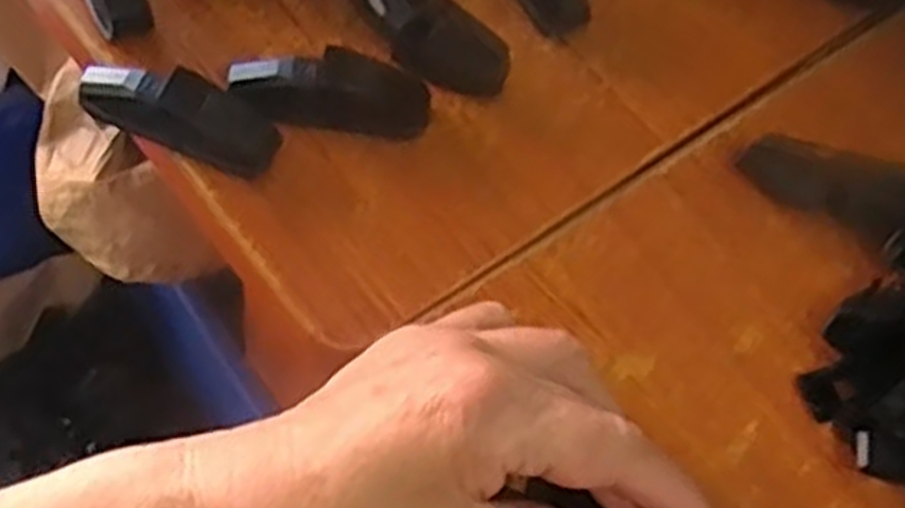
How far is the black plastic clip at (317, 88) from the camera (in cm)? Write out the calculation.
Endpoints: (227, 74), (431, 102)
True size ~ 7.6 cm
Size in pixels = sqrt((431 - 227)**2 + (102 - 74)**2) = 206 px
Focal length ~ 1040 px
Distance = focal length * true size / size in pixels = 1040 * 7.6 / 206 = 38.4 cm
